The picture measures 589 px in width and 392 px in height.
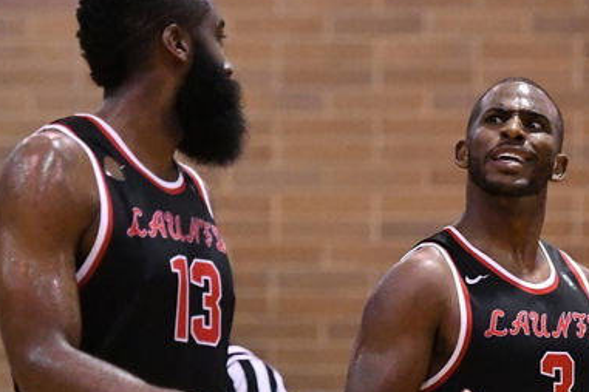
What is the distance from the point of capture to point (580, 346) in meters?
8.16

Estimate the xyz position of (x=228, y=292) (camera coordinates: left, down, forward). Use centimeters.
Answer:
(14, 20, 680)

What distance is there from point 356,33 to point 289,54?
31cm

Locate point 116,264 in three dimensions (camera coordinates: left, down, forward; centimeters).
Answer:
(34, 13, 632)

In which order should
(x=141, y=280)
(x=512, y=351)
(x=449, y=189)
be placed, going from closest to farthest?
(x=141, y=280) < (x=512, y=351) < (x=449, y=189)

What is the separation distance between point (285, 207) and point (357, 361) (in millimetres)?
6534

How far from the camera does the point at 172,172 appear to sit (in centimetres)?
688

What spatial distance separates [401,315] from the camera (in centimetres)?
782

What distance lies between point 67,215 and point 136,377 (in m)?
0.34

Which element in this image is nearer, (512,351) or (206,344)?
(206,344)

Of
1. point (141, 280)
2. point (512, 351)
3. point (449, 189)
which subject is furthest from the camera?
point (449, 189)

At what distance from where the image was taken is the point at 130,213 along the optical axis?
642 cm

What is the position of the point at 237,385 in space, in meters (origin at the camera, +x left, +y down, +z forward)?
(0.17, 0.56, 9.67)

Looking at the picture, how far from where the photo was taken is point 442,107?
562 inches

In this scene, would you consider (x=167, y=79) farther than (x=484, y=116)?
No

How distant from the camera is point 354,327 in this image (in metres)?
14.3

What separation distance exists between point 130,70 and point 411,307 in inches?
51.5

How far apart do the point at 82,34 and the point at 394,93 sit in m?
7.49

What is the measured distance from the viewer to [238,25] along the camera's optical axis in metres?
14.4

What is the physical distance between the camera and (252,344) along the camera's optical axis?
14.3 meters

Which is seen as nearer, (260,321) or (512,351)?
(512,351)

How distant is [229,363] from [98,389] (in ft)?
13.1

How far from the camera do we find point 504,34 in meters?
14.3
